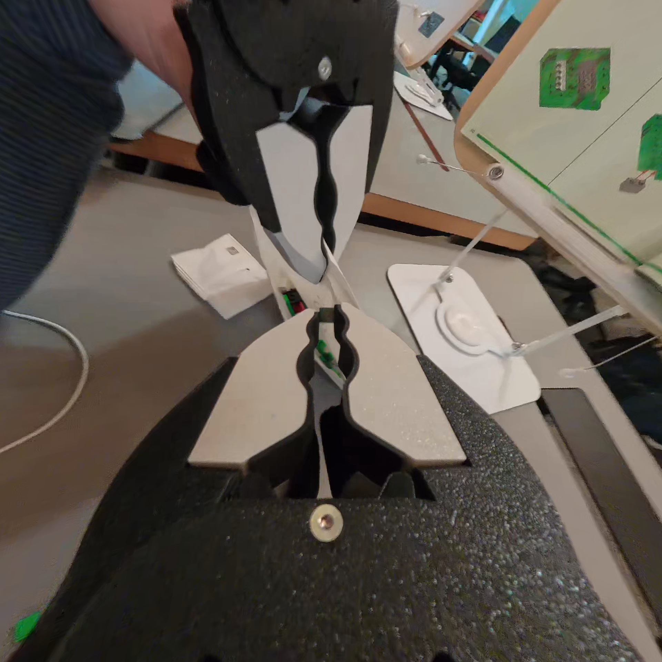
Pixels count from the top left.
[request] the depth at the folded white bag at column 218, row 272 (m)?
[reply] Somewhere near 0.288 meters.
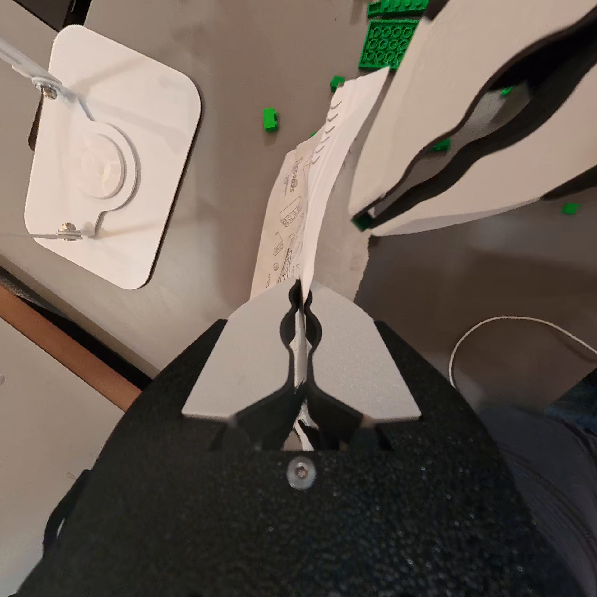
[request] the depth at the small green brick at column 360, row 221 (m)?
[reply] Somewhere near 0.110 meters.
